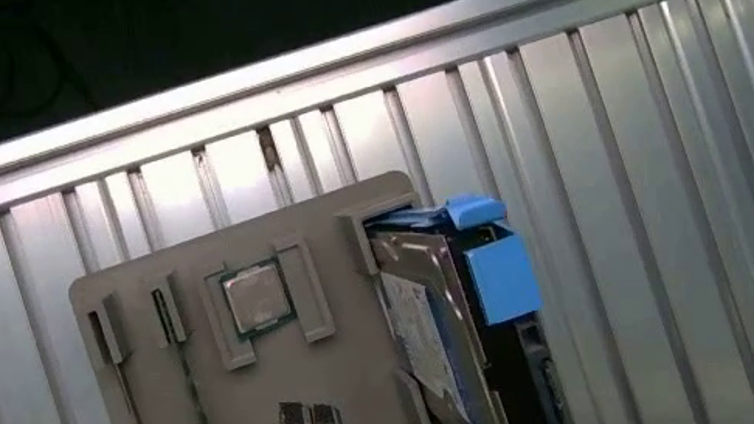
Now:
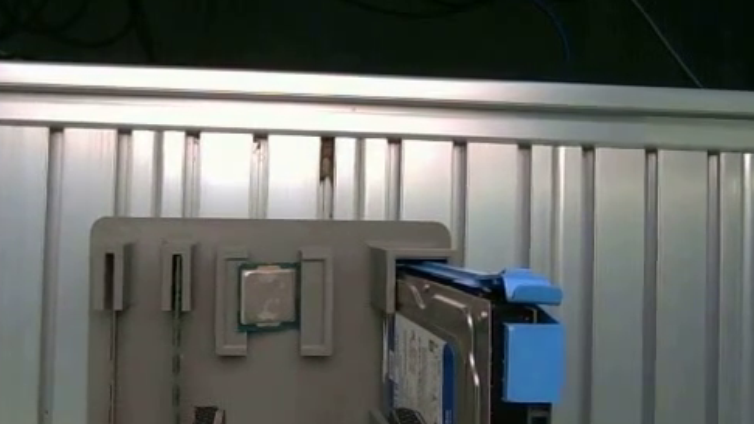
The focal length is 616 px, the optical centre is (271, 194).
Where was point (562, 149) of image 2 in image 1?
[487, 60]
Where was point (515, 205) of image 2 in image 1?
[462, 127]
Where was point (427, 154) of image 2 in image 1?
[362, 109]
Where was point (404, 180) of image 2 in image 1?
[349, 142]
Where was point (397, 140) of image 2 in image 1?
[329, 106]
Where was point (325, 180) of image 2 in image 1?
[274, 169]
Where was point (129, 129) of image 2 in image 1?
[71, 187]
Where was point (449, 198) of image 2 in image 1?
[397, 143]
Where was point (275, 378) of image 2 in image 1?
[292, 372]
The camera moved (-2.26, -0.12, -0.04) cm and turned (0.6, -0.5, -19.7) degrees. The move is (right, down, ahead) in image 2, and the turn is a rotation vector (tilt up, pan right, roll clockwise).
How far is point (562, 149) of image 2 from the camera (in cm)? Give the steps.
Same point in image 1: (487, 60)
Lens distortion: small
Without the rotation = (487, 60) rotated by (-0.6, 0.5, 19.7) degrees = (524, 148)
Shift in x = 524 − 562 = -38 px
Pixels from centre = 524 − 271 = 253 px
Depth = (focal length × move right − pixels from centre × move ahead) ÷ shift = (616 × (-2.26) − 253 × (-0.04)) ÷ (-38) = (-1392.16 − (-10.12)) ÷ (-38) = -1382.04 ÷ (-38) = 36.4 cm
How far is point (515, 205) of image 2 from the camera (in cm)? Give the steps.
Same point in image 1: (462, 127)
Lens distortion: small
Without the rotation = (462, 127) rotated by (-0.6, 0.5, 19.7) degrees = (478, 203)
Shift in x = 478 − 515 = -37 px
Pixels from centre = 478 − 271 = 207 px
Depth = (focal length × move right − pixels from centre × move ahead) ÷ shift = (616 × (-2.26) − 207 × (-0.04)) ÷ (-37) = (-1392.16 − (-8.28)) ÷ (-37) = -1383.88 ÷ (-37) = 37.4 cm
